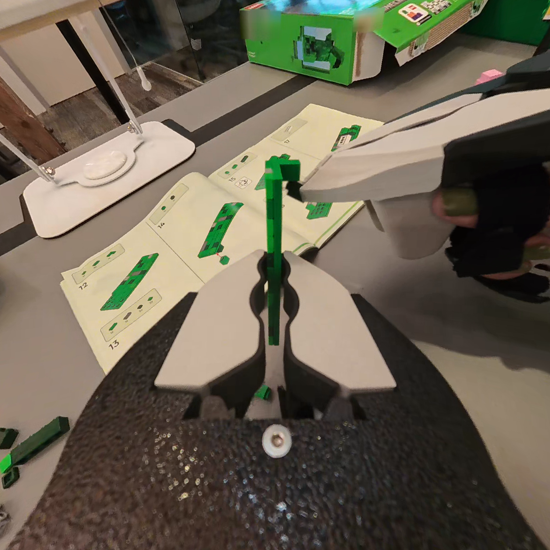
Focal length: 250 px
1. How much further from the lens than pixel 98,365 is pixel 8,186?
1. 18 cm 2. 12 cm 3. 8 cm 4. 27 cm
1.
2. What's the camera depth reading for pixel 152,185?
1. 52 cm 2. 32 cm 3. 12 cm 4. 19 cm
2.
3. Guess how far pixel 49,72 is from the lens.
1. 175 cm 2. 354 cm 3. 249 cm
3.
4. Nearer to camera: pixel 14,321, or pixel 10,194?
1. pixel 10,194 2. pixel 14,321
2.
5. I want to know how far pixel 327,207 is from the camera.
1. 17 cm 2. 12 cm 3. 24 cm
3.
